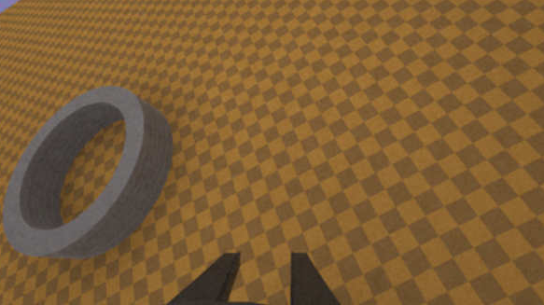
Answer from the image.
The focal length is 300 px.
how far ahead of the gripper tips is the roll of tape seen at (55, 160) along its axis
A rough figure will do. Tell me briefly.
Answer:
Estimated 88 mm.
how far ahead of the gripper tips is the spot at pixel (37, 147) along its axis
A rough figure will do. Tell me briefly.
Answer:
Estimated 79 mm.
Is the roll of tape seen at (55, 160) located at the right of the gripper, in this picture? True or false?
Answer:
false
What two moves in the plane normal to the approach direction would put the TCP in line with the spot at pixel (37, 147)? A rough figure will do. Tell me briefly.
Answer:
Slide 151 mm left and 32 mm up.
